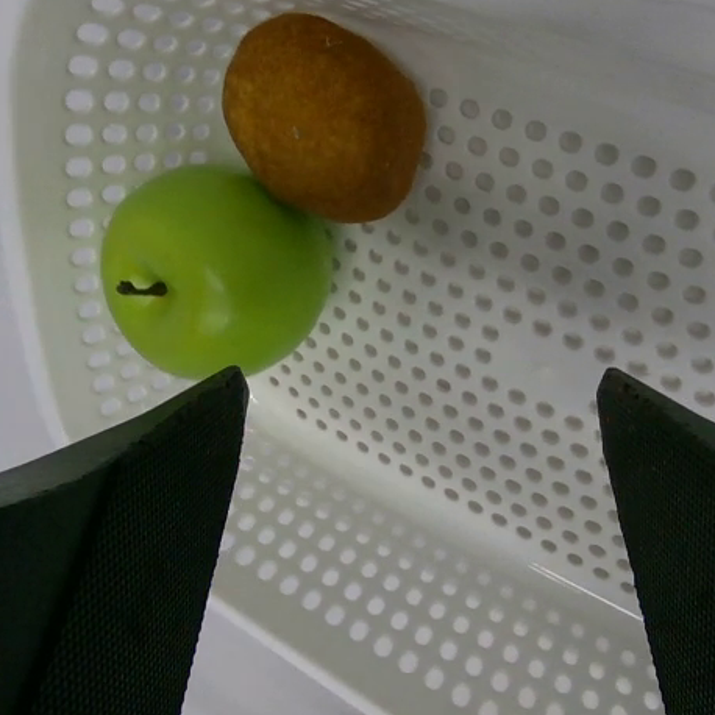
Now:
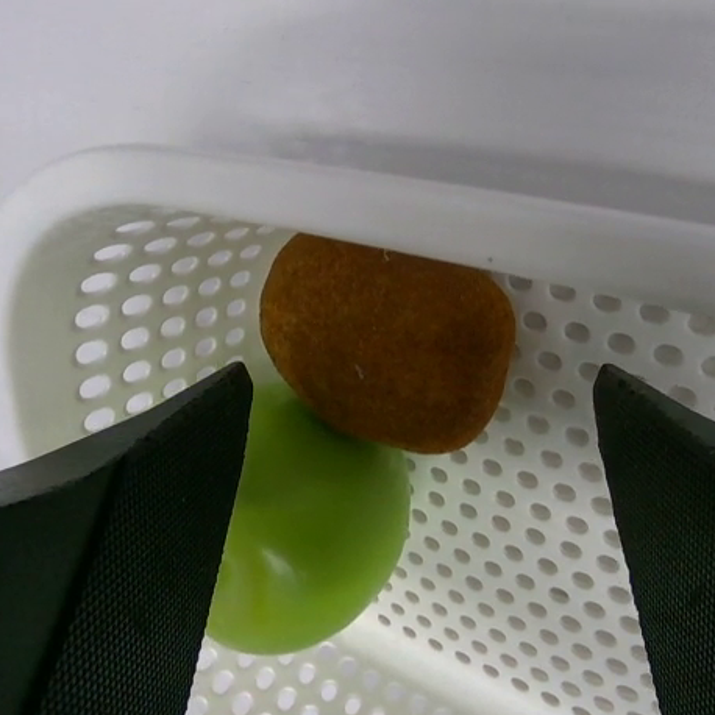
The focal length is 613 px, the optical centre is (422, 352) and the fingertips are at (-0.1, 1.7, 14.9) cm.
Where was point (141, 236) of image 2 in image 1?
out of view
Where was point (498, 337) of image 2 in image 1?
[409, 123]
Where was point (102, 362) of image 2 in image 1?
[86, 115]
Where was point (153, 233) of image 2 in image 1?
out of view
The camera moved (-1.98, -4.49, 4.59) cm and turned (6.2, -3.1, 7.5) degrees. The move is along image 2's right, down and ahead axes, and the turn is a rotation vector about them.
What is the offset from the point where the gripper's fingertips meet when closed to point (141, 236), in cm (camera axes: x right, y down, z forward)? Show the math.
Same point in image 1: out of view, so can't triangulate
Depth: about 14.1 cm
Right of the camera = (x - centre x) * depth / focal length = (141 - 422) * 14.1 / 613 = -6.5 cm
Down from the camera = (y - centre y) * depth / focal length = (236 - 352) * 14.1 / 613 = -2.7 cm
From the fingertips = (right, down, depth) - fingertips = (-6.5, -2.7, 14.1) - (-0.1, 1.7, 14.9) = (-6.4, -4.4, -0.8) cm
Between the fingers? no
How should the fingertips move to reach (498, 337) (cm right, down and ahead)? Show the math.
Same point in image 1: (409, 123)
Lens distortion: small
Without the rotation = (409, 123) rotated by (-6.2, 3.1, -7.5) degrees = (417, 197)
Parallax in y = 197 - 337 = -140 px
Pixels from centre = 197 - 352 = -155 px
Depth = (focal length * move down - pixels from centre * move ahead) / parallax = (613 * (-4.49) - (-155) * 4.59) / (-140) = (-2752.37 - (-711.45)) / (-140) = -2040.92 / (-140) = 14.6 cm
Right of the camera = (x - centre x) * depth / focal length = (498 - 422) * 14.6 / 613 = 1.8 cm
Down from the camera = (y - centre y) * depth / focal length = (337 - 352) * 14.6 / 613 = -0.4 cm
From the fingertips = (right, down, depth) - fingertips = (1.8, -0.4, 14.6) - (-0.1, 1.7, 14.9) = (1.9, -2.1, -0.3) cm
Between the fingers? maybe
